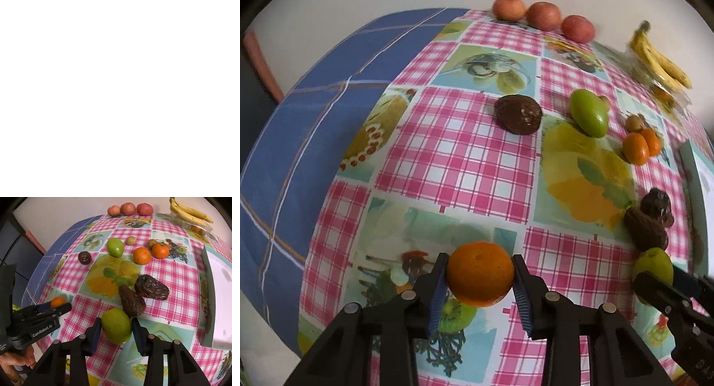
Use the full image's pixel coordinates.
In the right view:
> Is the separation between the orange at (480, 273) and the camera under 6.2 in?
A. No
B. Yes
B. Yes
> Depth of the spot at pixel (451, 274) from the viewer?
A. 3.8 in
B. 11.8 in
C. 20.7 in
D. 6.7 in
A. 3.8 in
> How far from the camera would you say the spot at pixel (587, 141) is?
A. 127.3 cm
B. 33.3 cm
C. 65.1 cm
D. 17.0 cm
D. 17.0 cm
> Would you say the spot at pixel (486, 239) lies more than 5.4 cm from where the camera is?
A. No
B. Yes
B. Yes
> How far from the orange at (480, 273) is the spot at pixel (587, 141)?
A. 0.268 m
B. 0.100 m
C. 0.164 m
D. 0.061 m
C. 0.164 m
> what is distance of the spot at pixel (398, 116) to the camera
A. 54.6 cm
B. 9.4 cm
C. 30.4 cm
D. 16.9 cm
D. 16.9 cm
